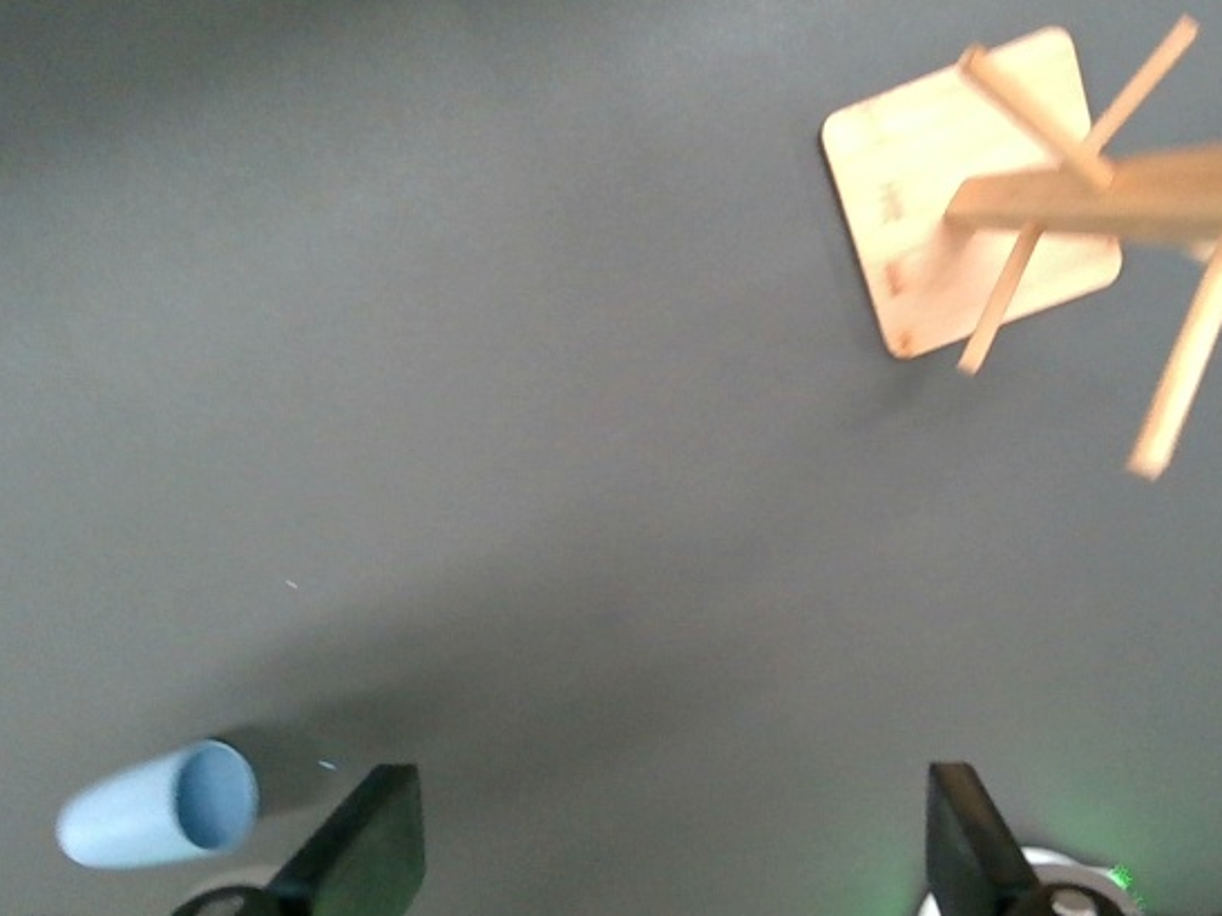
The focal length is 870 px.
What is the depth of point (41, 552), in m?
0.61
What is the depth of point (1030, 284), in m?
0.57
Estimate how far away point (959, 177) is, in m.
0.54
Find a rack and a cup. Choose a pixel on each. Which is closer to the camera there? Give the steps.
Rack: at (1042, 195), depth ≈ 40.2 cm
Cup: at (161, 805), depth ≈ 57.4 cm
Comparison: 40.2 < 57.4
Answer: rack
